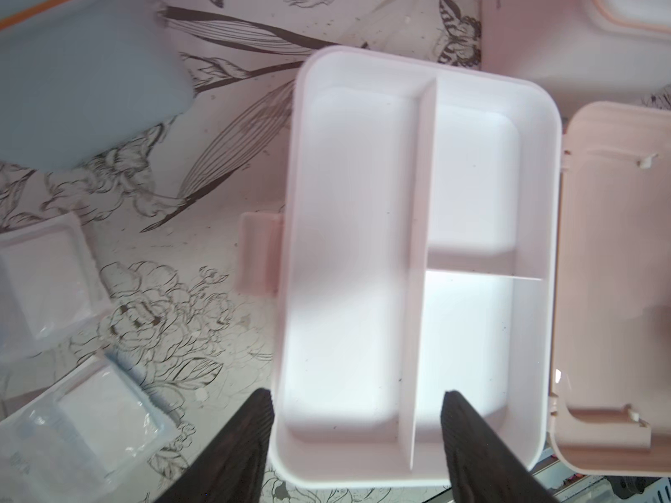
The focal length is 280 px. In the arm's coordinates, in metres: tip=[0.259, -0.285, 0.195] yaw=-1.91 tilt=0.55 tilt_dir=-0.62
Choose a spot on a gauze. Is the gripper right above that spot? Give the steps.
Gauze: at (87, 418)
Spot straight below the gripper: (338, 347)
Error right in the image ≈ -0.201 m
Error up in the image ≈ -0.075 m
Image right, in the arm's axes = (cos(yaw), sin(yaw)) = (cos(-1.91), sin(-1.91)) = (-0.333, -0.943)
Image up, in the arm's axes = (-sin(yaw), cos(yaw)) = (0.943, -0.333)
Move = error right × image right + error up × image up = -0.201 × (-0.333, -0.943) + (-0.075) × (0.943, -0.333) = (-0.004, 0.215) m
Goal = tip + move = (0.259, -0.285) + (-0.004, 0.215) = (0.255, -0.070) m
Distance to move = √((-0.004)² + 0.215²) = 0.215 m
Lined up (within 0.02 m)? 0.215 ≥ 0.02, so no
